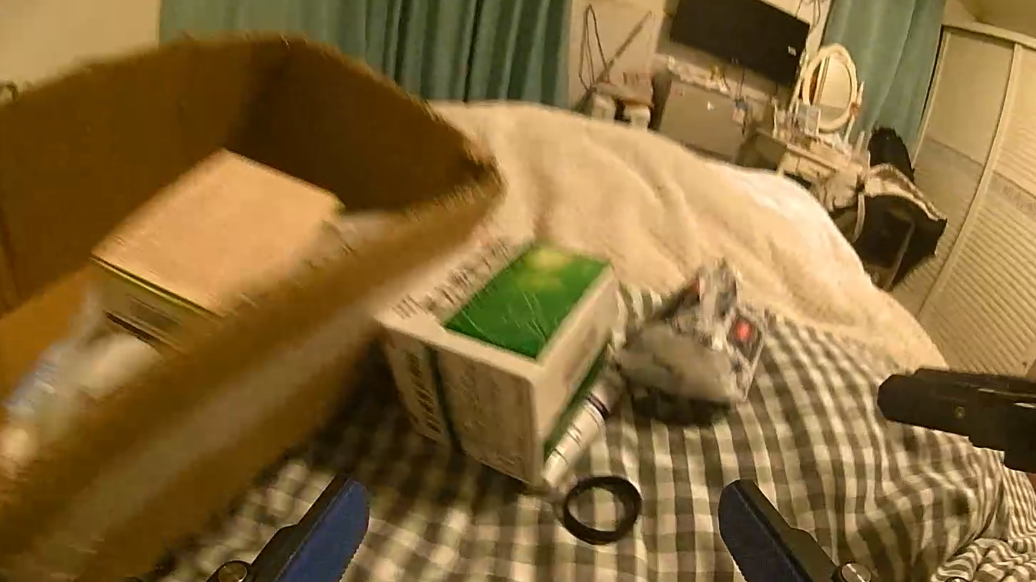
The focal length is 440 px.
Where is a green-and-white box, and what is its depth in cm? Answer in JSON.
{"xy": [517, 341], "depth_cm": 17.0}
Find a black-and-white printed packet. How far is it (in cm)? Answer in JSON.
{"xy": [703, 348], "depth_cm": 22.8}
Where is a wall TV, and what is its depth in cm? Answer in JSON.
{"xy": [738, 27], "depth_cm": 158.8}
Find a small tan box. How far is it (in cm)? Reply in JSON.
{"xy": [225, 227], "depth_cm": 13.2}
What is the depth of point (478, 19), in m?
1.740
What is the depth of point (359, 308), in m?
0.155
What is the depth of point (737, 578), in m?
0.173
